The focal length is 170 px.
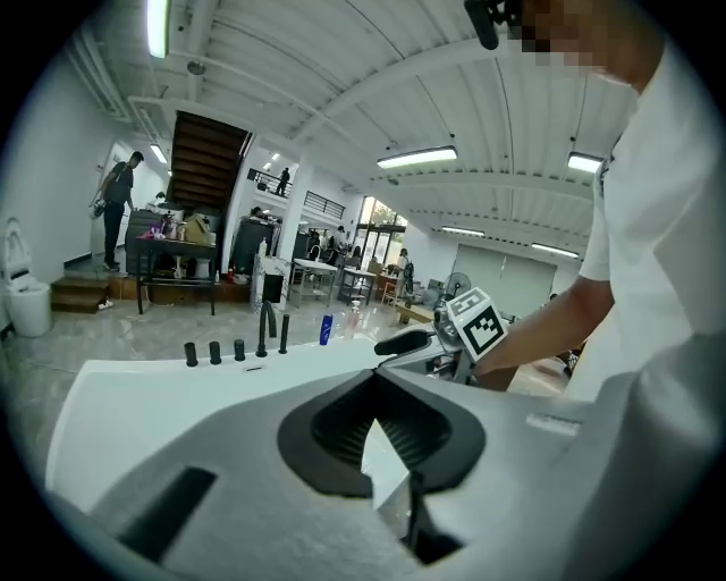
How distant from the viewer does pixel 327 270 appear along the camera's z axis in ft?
10.32

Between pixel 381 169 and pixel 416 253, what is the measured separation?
116.55 inches

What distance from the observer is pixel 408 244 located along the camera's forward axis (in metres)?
5.48

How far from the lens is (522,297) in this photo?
3.94m

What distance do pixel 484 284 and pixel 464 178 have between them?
11.324 feet

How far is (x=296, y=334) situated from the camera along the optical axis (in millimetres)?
2070

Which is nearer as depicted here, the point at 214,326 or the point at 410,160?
the point at 214,326

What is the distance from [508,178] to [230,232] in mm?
4326

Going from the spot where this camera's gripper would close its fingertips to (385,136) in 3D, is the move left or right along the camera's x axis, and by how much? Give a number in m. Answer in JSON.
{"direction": "right", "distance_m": 0.242}

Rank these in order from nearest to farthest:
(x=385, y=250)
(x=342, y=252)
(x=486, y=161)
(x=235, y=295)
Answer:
(x=486, y=161) < (x=235, y=295) < (x=342, y=252) < (x=385, y=250)

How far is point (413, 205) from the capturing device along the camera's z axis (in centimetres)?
447.6

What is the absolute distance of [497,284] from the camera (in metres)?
4.34

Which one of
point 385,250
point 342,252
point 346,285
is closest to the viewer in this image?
point 346,285

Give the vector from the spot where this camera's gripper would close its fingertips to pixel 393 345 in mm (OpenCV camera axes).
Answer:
(37, 49, 185)

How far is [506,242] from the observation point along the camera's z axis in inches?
159.13

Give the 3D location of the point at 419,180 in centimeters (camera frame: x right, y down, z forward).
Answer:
(96.2, -201.3, 284.7)

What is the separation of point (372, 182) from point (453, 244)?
296.1 centimetres

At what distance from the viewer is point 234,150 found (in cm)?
211.2

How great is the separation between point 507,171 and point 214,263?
13.645ft

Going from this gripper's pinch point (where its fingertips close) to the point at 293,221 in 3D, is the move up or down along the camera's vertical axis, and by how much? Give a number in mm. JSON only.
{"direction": "up", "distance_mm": 1152}

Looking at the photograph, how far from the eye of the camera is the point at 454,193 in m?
3.09

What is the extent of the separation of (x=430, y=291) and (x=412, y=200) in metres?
2.82

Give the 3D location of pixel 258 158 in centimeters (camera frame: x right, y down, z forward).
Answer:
(-453.2, -537.4, 536.4)

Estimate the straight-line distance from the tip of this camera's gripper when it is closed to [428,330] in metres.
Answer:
0.19

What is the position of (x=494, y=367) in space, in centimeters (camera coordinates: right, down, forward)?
(21.3, 13.4, 23.6)

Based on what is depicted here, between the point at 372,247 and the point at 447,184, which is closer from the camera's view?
the point at 447,184

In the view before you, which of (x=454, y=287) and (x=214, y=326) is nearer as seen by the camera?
(x=214, y=326)
